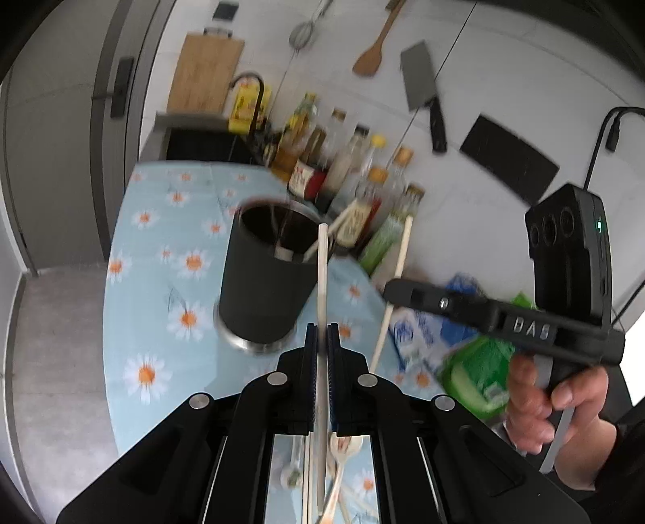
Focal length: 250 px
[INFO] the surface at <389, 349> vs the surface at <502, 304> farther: The surface at <389, 349>
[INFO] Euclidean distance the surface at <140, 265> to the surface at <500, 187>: 0.588 meters
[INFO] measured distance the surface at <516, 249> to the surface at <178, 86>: 1.199 meters
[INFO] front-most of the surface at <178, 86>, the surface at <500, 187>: The surface at <500, 187>
